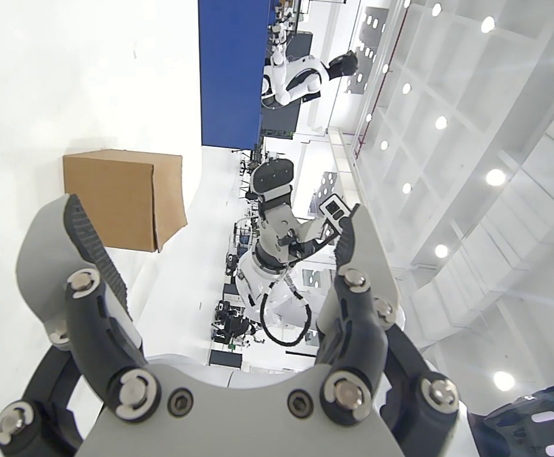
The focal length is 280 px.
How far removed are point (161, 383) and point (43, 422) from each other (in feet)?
0.113

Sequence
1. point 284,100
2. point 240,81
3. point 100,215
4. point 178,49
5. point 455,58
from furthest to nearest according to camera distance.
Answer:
1. point 455,58
2. point 284,100
3. point 240,81
4. point 178,49
5. point 100,215

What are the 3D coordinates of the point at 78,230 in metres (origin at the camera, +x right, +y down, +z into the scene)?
(-0.060, 0.001, 0.078)

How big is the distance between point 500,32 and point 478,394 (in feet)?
20.021

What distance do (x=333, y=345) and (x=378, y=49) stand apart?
349.81 inches

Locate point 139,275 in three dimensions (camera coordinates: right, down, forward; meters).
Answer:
(-0.210, 0.073, 0.415)

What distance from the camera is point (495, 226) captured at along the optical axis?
5.205 m

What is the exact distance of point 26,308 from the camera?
195 mm

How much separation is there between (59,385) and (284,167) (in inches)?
12.54

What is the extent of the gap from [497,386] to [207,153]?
5905 millimetres

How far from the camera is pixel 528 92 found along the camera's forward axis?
451.3 cm

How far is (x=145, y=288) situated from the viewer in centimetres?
44.9

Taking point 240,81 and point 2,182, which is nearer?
point 2,182

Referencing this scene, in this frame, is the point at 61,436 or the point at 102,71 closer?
the point at 61,436

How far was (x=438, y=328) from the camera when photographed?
595.9 cm

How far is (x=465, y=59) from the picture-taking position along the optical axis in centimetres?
544.3

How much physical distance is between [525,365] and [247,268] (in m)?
5.941

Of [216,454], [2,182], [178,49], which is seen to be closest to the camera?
[216,454]

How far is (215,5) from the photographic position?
0.801 m

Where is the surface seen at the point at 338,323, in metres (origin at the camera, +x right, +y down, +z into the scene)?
(0.019, 0.029, 0.091)

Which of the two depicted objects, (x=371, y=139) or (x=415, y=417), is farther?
(x=371, y=139)

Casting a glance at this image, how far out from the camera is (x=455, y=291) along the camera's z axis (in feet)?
18.743

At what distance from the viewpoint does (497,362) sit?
16.313 feet
